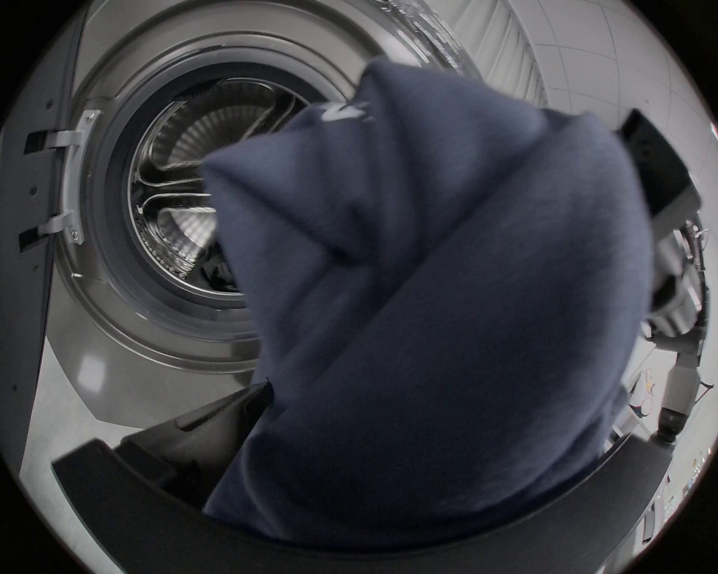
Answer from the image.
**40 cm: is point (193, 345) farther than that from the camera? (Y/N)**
N

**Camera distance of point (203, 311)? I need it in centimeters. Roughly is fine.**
21

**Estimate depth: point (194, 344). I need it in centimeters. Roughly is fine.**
20

